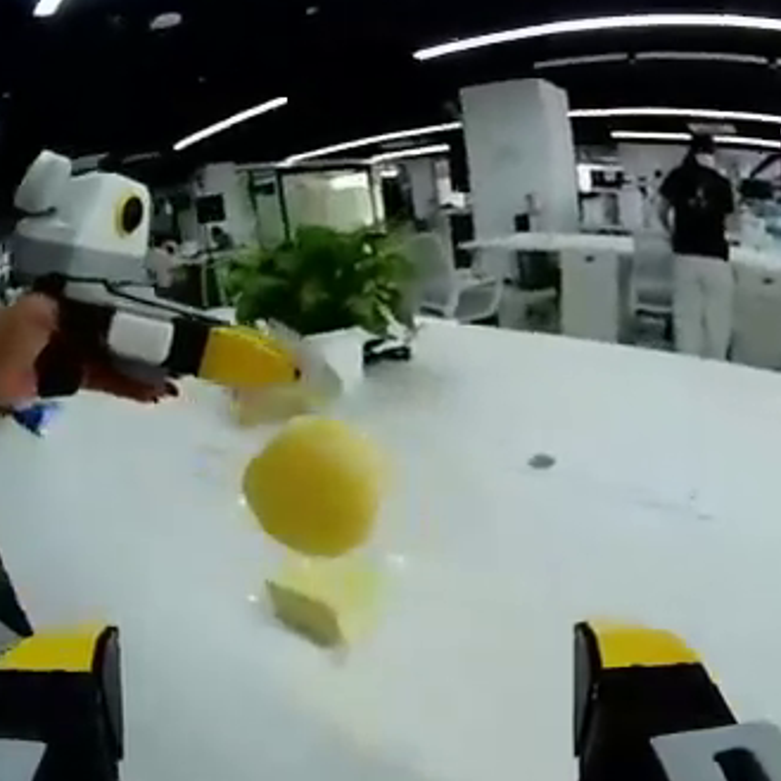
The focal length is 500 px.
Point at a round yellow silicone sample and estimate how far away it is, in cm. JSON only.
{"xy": [314, 480], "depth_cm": 24.1}
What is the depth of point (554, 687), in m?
0.326
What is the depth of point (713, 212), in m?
2.116
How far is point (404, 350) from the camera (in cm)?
110.7
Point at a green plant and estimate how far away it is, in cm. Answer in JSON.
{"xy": [331, 278], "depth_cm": 84.2}
